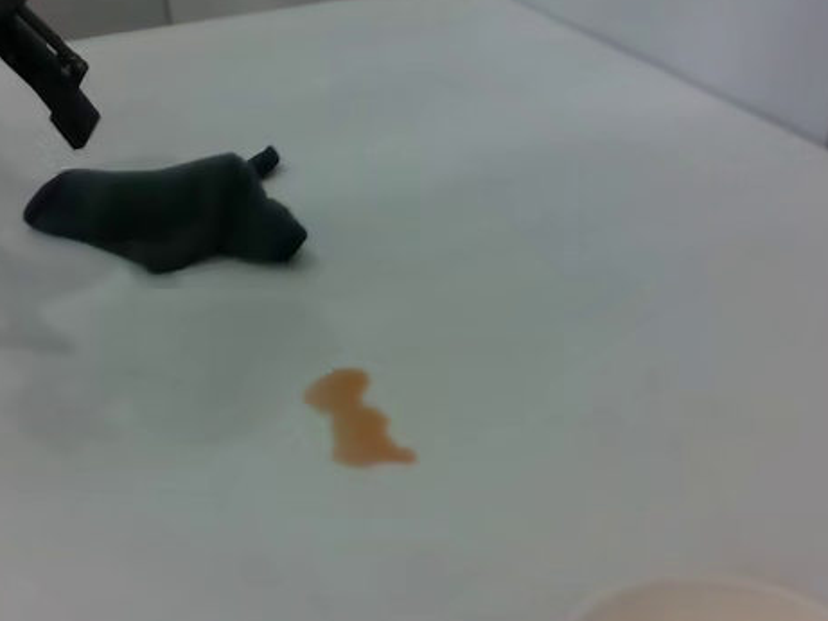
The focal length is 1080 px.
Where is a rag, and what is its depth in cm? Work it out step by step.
Location: (171, 212)
Edges: (159, 169), (170, 272)
Size in the image = sqrt((170 - 159)**2 + (272 - 169)**2) = 104 px
Actual size ~ 4.9 cm
Depth = focal length * actual size / size in the image = 1080 * 4.9 / 104 = 50.9 cm
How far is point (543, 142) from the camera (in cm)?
61.8
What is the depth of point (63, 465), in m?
0.395
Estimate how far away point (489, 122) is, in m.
0.645
